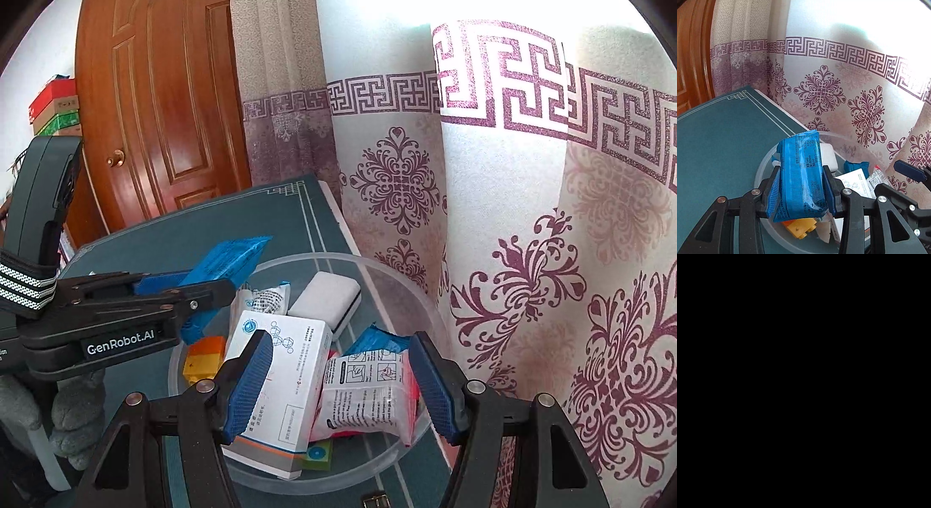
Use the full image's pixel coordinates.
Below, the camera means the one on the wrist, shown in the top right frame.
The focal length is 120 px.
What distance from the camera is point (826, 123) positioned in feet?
1.214

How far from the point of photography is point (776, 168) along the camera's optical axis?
0.106 m

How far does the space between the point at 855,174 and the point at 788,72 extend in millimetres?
274

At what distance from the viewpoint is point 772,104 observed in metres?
0.368

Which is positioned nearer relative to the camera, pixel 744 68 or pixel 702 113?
pixel 702 113

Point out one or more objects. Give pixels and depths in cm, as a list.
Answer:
- teal tabletop (710, 140): 22.1 cm
- blue packet (801, 175): 10.3 cm

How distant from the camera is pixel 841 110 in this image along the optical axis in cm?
31.3

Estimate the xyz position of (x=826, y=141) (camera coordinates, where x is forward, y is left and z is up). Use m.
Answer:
(0.247, -0.046, -0.029)

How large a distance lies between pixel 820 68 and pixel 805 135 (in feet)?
0.702

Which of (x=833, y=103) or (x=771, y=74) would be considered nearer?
(x=833, y=103)

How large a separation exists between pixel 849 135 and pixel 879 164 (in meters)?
0.126

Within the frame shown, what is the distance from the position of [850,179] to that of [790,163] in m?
0.083

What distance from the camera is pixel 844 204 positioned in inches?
2.58

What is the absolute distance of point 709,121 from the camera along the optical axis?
273 millimetres

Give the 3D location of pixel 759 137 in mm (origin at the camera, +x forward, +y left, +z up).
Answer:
(254, 100, -23)

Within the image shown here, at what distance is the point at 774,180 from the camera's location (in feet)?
0.299

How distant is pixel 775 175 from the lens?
96mm
